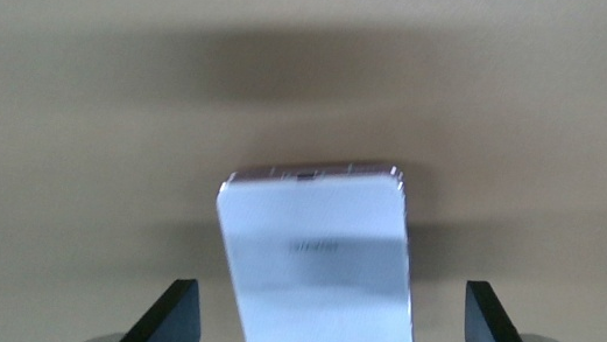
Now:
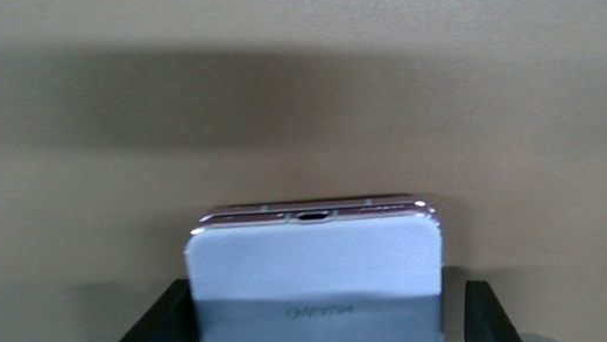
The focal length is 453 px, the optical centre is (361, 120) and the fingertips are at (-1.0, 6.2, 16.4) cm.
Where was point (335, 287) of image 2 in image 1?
[324, 229]
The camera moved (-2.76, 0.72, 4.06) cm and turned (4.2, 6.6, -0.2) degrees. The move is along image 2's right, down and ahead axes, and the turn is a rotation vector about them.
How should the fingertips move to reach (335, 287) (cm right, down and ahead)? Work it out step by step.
In image 1: (324, 229)
Lens distortion: small
With the camera's turn undone = (324, 229) rotated by (-4.2, -6.6, 0.2) degrees = (269, 267)
Disparity in x = 269 − 335 = -66 px
Pixels from centre = 269 − 361 = -92 px
Depth = (focal length × move right − pixels from centre × move ahead) ÷ disparity = (453 × (-2.76) − (-92) × 4.06) ÷ (-66) = (-1250.28 − (-373.52)) ÷ (-66) = -876.76 ÷ (-66) = 13.3 cm
Right of the camera = (x − centre x) × depth ÷ focal length = (335 − 361) × 13.3 ÷ 453 = -0.8 cm
Down from the camera = (y − centre y) × depth ÷ focal length = (287 − 120) × 13.3 ÷ 453 = 4.9 cm
Offset = (right, down, depth) − fingertips = (-0.8, 4.9, 13.3) − (-1.0, 6.2, 16.4) = (0.2, -1.3, -3.1) cm
Between the fingers? maybe
